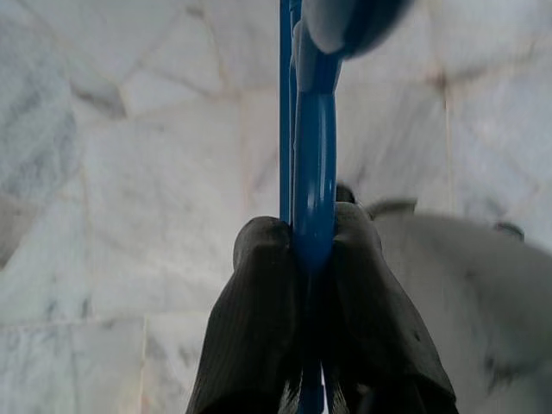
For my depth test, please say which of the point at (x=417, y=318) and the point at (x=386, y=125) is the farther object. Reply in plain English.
The point at (x=386, y=125) is farther.
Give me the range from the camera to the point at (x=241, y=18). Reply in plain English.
I'd say 61.1cm.
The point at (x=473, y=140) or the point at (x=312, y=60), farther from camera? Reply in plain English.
Farther: the point at (x=473, y=140)
